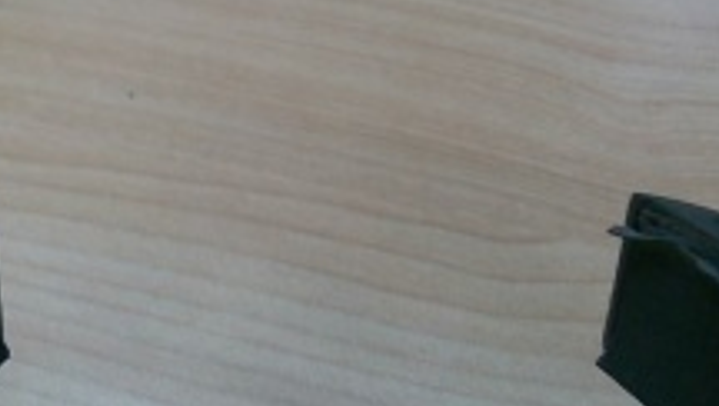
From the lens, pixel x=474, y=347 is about 15.0 centimetres away.
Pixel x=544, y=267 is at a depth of 16.2 centimetres.
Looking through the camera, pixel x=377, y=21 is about 20.8 centimetres away.
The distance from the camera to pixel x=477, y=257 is 16.2 centimetres.
